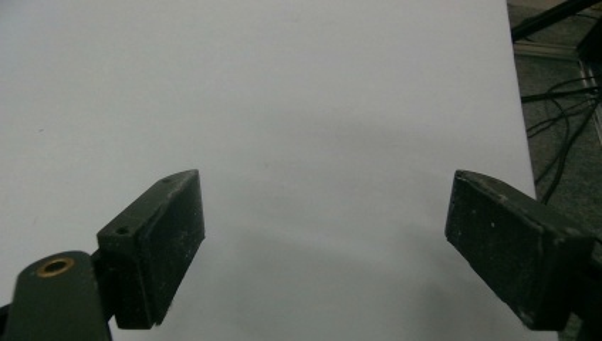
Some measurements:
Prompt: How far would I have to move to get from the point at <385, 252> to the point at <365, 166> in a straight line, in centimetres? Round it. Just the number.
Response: 4

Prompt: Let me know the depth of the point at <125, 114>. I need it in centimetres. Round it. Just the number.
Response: 16

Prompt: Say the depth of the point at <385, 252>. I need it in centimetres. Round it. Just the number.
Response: 11

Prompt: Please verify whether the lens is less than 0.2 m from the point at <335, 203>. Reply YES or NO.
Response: YES

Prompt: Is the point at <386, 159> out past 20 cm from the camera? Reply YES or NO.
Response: NO

